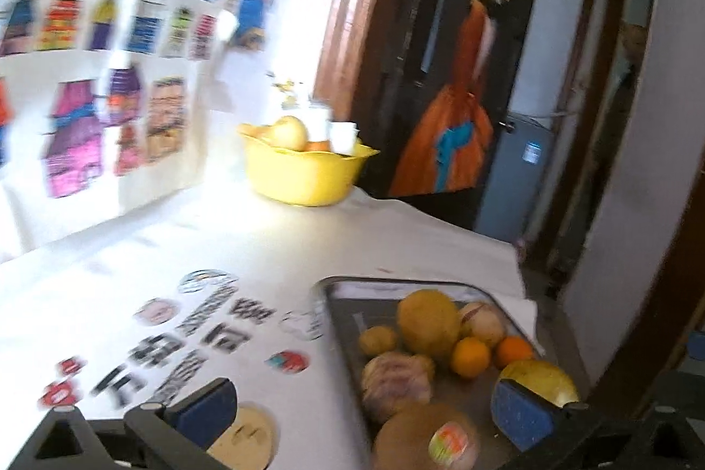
(1) What would you say the width of the orange located at (x=469, y=360) is? I need it in centimetres.
Solution: 3.5 cm
(2) Using depth, how far is the orange located at (x=469, y=360) from the yellow bowl located at (x=280, y=175)? I need it in centimetres.
Solution: 37.8 cm
(3) Estimate the distance from the camera to the orange located at (x=469, y=360). I need it in centimetres.
Solution: 31.7 cm
